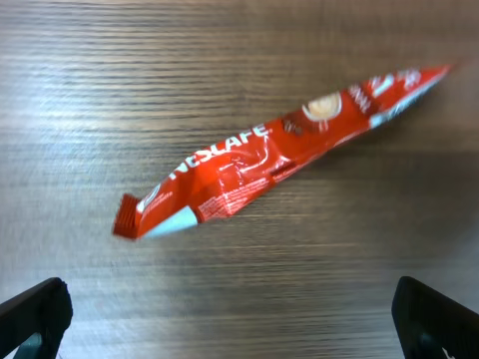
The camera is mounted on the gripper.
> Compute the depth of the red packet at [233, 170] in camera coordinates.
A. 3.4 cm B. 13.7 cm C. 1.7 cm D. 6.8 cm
B
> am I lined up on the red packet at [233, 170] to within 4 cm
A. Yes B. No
A
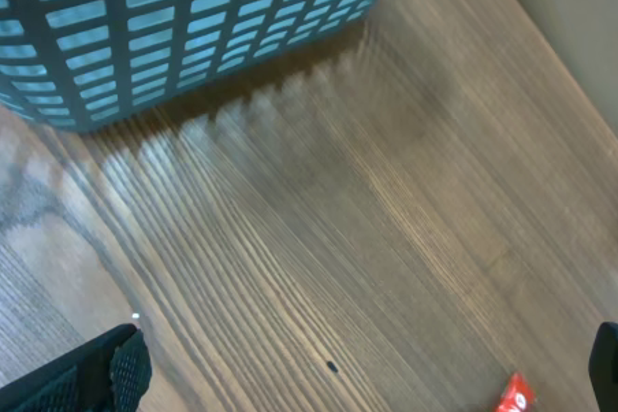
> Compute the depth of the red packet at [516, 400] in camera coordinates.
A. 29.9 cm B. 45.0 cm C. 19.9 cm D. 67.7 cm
B
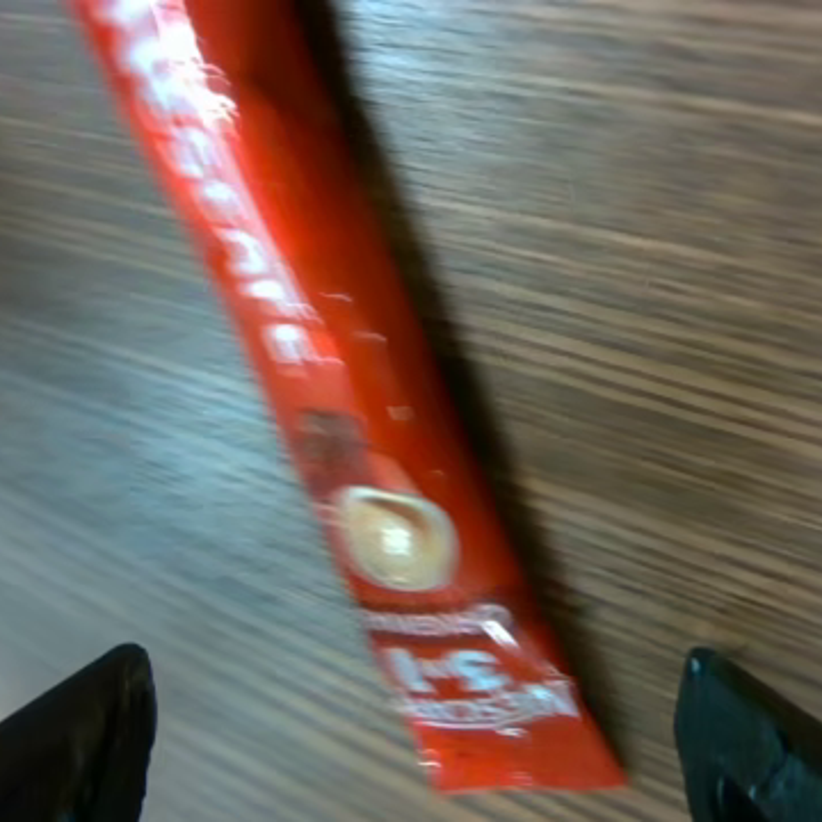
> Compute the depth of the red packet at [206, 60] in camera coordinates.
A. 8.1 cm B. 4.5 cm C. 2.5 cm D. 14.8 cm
A
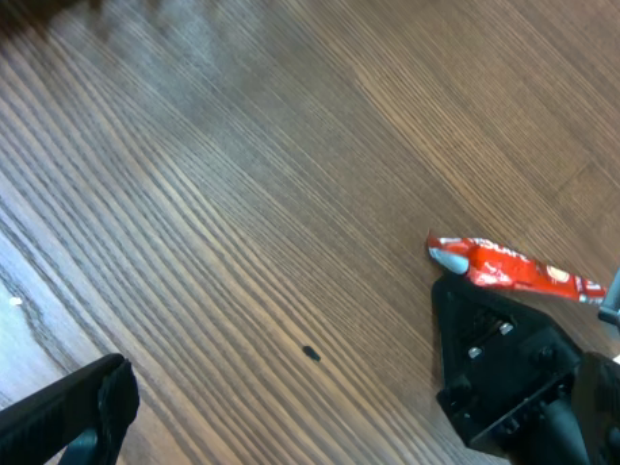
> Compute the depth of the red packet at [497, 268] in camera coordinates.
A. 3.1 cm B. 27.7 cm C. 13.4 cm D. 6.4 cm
B
